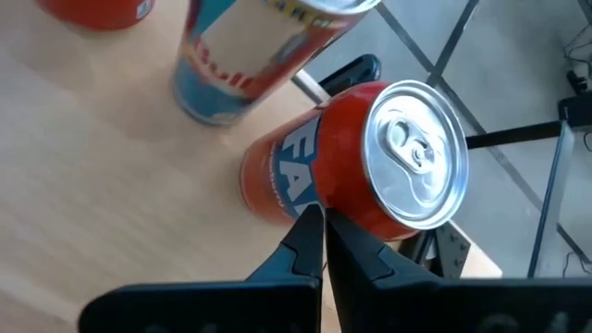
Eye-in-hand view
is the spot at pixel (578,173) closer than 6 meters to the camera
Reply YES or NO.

YES.

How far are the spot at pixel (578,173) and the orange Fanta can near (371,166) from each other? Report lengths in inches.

About 131.9 inches.

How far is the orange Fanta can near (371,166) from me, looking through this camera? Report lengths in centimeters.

About 10.3 centimeters.

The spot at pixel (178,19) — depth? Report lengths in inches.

About 7.7 inches.

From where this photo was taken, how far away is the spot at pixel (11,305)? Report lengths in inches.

About 5.7 inches.

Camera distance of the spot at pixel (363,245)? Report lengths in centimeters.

About 7.3 centimeters.

